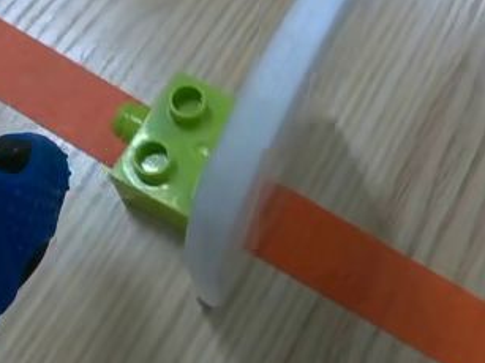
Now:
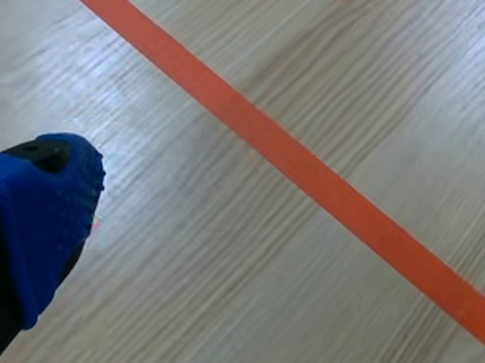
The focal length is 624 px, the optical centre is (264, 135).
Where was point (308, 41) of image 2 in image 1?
[468, 82]
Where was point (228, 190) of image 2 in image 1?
out of view
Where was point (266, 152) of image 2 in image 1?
[460, 362]
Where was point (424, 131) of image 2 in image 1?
out of view
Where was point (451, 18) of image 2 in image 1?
out of view
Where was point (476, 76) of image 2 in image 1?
out of view
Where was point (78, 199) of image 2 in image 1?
on the gripper
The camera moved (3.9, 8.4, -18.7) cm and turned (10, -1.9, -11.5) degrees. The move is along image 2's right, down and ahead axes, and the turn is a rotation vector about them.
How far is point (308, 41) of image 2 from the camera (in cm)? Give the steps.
Match in image 1: (468, 82)
Lens distortion: small
Corrected for the turn = (468, 82) rotated by (-10, 1.9, 11.5) degrees = (488, 235)
Parallax in y = 235 − 41 = 194 px
Pixels from centre = 235 − 135 = 100 px
Depth = (focal length × move down − pixels from centre × move ahead) / parallax = (624 × 8.4 − 100 × (-18.7)) / 194 = (5241.6 − (-1870)) / 194 = 7111.6 / 194 = 36.7 cm
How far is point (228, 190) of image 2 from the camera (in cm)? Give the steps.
Match in image 1: out of view, so can't triangulate
Depth by eye ≈ 31.6 cm
